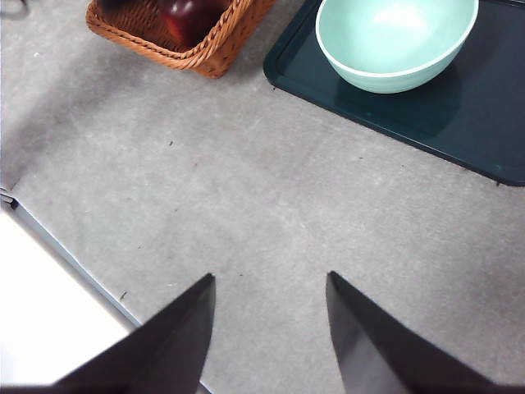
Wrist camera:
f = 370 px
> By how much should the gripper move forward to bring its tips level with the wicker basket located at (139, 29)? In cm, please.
~38.0 cm
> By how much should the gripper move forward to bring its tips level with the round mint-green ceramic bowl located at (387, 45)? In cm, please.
~26.3 cm
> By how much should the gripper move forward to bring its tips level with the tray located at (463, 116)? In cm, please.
~19.9 cm
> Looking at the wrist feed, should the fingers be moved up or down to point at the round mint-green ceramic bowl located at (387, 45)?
up
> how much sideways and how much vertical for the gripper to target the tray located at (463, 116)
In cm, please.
right by 15.7 cm, up by 2.3 cm
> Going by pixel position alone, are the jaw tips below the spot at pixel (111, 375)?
no
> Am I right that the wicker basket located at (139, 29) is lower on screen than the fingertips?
no
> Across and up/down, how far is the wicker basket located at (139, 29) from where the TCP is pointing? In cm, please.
left by 15.3 cm, up by 9.7 cm
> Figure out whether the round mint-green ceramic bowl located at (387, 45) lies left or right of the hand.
right
